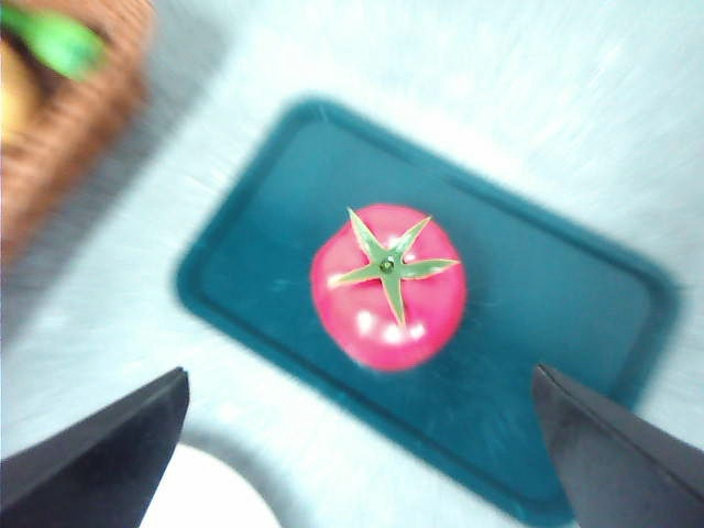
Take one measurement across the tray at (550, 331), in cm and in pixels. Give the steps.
Physical size ≈ 15.8 cm
Edge pixels: (360, 418), (491, 183)
Apparent size = sqrt((491 - 360)^2 + (418 - 183)^2) = 269 px
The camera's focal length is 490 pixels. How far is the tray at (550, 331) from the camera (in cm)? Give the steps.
Depth = focal length * physical size / apparent size = 490 * 15.8 / 269 = 28.8 cm
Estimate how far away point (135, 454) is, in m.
0.10
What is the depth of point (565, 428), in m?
0.10
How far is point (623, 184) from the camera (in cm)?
30.1
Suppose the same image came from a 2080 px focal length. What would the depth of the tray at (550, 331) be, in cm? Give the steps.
Depth = focal length * physical size / apparent size = 2080 * 15.8 / 269 = 122.2 cm
